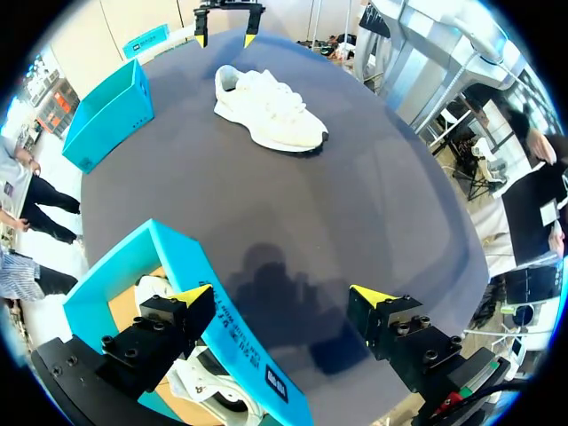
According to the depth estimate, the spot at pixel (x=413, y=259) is 31.8 centimeters from the camera.
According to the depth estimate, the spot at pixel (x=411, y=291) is 29.9 centimeters from the camera.
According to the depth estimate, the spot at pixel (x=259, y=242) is 31.5 centimeters from the camera.
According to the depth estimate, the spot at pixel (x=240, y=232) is 31.9 centimeters from the camera.
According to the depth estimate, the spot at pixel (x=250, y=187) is 34.3 centimeters from the camera.
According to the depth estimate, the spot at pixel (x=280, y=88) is 30.1 centimeters from the camera.
